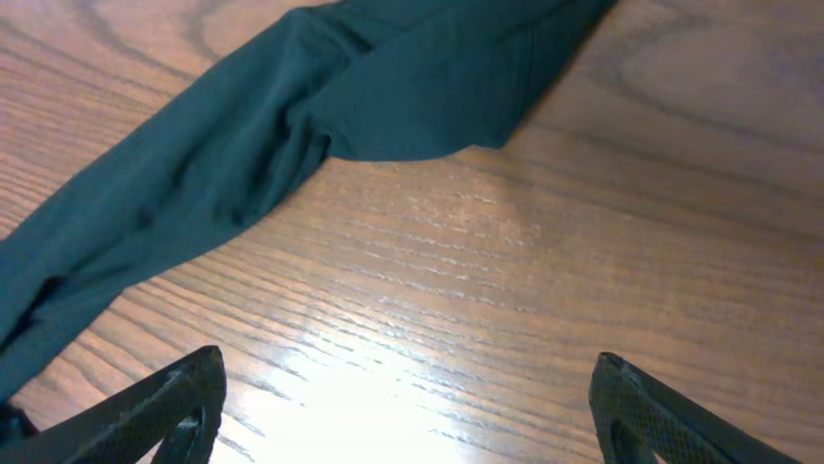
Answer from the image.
Forward distance along the approach axis, fingertips to the dark garment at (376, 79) in centimeters? No need to be exact. Number only. Answer: 16
Please state the horizontal and vertical adjustment that aligns the gripper's axis with the dark garment. [centimeters] No need to be exact. Number only. Use signs: + is left and up. Answer: +2, +5
